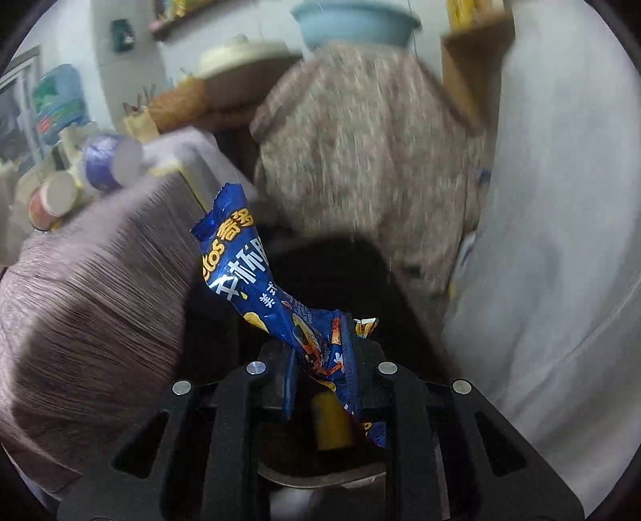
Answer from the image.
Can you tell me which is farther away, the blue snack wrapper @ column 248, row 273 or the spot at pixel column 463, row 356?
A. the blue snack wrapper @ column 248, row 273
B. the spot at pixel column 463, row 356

B.

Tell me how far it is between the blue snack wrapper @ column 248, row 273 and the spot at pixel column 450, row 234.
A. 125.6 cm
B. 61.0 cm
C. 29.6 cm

B.

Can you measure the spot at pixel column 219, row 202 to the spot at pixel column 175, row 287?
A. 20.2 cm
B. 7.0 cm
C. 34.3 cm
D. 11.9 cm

D.

